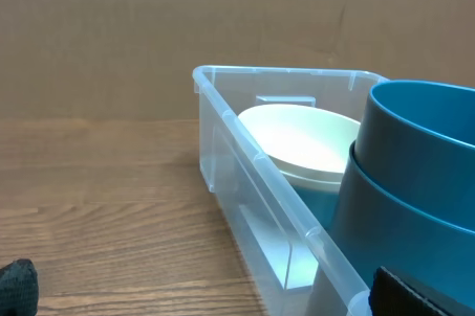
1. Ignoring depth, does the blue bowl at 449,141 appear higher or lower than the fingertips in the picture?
Higher.
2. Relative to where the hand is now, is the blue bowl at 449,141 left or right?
Right.
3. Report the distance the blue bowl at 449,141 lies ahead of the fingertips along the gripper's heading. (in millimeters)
~41 millimetres.
